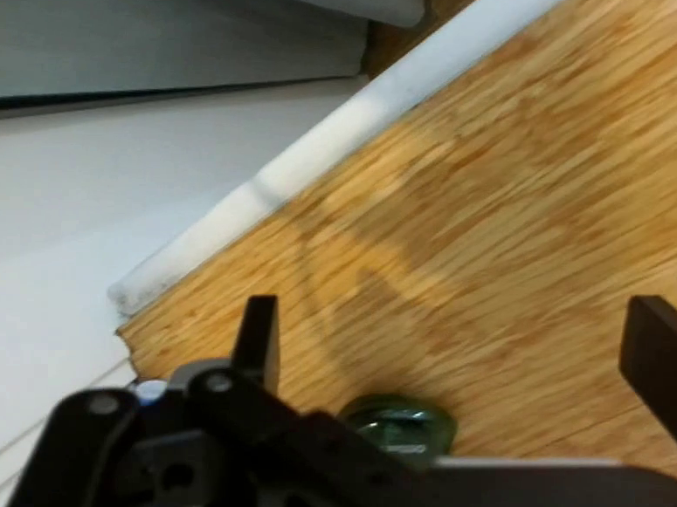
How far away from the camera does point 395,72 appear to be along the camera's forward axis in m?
0.234

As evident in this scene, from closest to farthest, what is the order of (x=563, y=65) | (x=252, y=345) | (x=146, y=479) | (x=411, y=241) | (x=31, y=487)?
(x=31, y=487), (x=146, y=479), (x=252, y=345), (x=563, y=65), (x=411, y=241)

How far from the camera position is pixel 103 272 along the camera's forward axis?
0.313 m

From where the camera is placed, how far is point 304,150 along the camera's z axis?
0.829 ft

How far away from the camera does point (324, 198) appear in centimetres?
24.8

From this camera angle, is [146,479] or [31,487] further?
[146,479]

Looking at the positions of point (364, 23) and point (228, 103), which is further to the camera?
point (364, 23)

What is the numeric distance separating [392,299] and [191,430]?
14.9 cm

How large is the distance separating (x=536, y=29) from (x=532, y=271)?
0.083 m

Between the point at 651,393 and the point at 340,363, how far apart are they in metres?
0.140

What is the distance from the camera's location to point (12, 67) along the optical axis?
0.957ft

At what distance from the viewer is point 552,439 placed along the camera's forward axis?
25.0cm

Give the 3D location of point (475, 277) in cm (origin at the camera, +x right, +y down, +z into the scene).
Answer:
(5.1, 0.9, 23.9)

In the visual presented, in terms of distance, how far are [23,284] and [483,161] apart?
0.648 feet

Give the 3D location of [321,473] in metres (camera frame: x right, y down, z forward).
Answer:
(-0.002, 0.029, 0.085)

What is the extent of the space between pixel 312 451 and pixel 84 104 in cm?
33.7

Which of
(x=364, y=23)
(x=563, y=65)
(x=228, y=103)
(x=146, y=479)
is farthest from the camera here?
(x=364, y=23)

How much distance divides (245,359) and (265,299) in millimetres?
27

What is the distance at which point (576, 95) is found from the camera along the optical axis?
8.29 inches

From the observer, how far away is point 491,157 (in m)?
0.224

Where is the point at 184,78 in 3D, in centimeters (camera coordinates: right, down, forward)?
(-10.6, -12.2, 44.2)

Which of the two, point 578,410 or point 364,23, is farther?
point 364,23

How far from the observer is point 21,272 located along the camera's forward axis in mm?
276
